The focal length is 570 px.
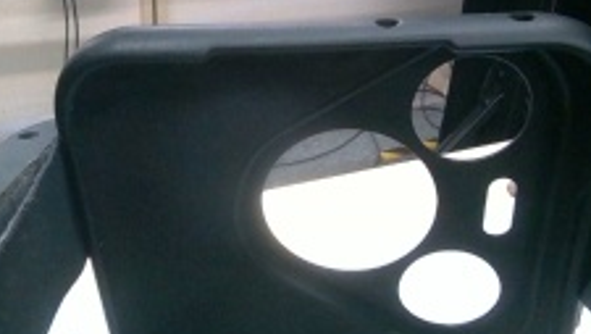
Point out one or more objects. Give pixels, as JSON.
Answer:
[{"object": "phone case", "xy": [324, 256]}]

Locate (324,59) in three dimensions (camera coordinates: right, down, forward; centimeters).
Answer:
(0.4, -1.5, 7.7)

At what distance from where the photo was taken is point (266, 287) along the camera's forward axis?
9.2cm

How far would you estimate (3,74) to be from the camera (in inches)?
51.04

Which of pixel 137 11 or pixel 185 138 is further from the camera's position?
pixel 137 11

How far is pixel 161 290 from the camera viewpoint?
9.2 cm

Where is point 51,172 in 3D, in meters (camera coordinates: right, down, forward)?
(-0.035, 0.001, 0.079)

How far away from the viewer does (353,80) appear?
78 millimetres

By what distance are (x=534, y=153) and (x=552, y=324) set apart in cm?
2.7

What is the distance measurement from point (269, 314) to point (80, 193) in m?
0.04

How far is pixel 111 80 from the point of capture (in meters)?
0.08

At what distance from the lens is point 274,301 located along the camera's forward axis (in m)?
0.09

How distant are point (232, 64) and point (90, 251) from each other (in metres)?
0.04

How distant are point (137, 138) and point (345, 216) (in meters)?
0.41

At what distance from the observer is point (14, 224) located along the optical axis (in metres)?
0.07

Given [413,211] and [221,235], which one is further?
[413,211]

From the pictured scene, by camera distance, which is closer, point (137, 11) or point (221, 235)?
point (221, 235)

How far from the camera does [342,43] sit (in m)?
0.07
